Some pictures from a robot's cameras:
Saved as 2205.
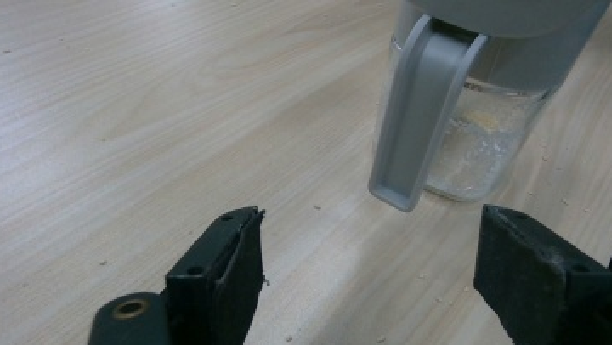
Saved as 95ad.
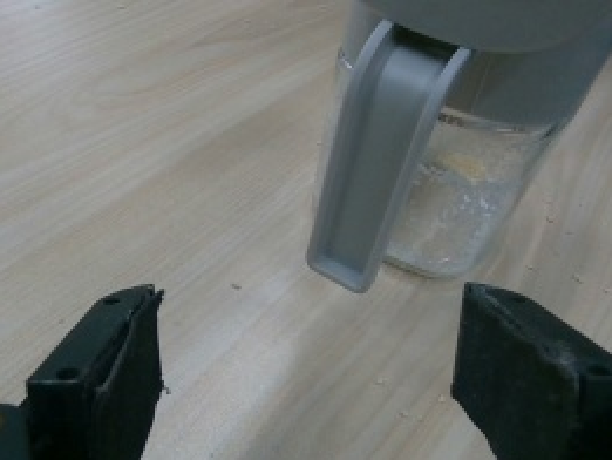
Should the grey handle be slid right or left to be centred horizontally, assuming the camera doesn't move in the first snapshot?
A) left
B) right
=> A)
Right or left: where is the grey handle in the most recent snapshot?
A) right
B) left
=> A)
